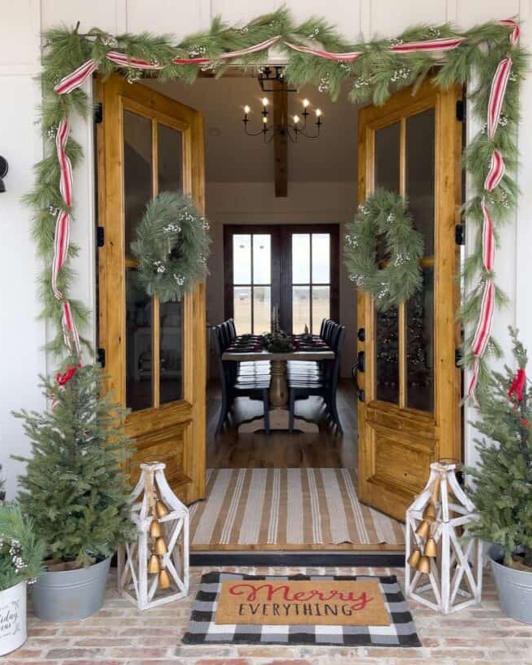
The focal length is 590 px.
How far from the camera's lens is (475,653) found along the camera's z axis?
2347 millimetres

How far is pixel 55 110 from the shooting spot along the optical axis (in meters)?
2.98

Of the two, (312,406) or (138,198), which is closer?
(138,198)

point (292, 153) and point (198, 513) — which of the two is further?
point (292, 153)

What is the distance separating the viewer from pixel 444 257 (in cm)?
311

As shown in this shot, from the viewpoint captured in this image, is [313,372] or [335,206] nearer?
[313,372]

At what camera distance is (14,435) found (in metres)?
3.21

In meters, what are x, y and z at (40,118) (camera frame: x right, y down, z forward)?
(-1.18, -1.12, 3.05)

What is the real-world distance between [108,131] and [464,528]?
2.81 m

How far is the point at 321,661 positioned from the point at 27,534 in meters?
1.27

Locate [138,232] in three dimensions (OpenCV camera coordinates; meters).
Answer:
(-0.70, -0.55, 3.23)

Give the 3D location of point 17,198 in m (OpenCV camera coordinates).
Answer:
(-1.32, -0.71, 3.13)

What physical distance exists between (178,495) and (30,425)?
3.86 feet

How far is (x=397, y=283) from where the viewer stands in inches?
127

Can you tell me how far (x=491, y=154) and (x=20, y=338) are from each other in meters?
2.62

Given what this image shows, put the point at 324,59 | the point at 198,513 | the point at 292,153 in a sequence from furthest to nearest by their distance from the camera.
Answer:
the point at 292,153 → the point at 198,513 → the point at 324,59

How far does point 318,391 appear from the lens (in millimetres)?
5728

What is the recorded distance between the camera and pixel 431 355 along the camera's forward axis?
10.6ft

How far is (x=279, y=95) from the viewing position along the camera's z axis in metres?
6.88

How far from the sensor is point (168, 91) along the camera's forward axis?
20.2 feet

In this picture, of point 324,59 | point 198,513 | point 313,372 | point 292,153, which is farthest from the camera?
point 292,153

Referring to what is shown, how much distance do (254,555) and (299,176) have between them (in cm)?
696

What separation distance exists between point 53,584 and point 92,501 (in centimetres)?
38
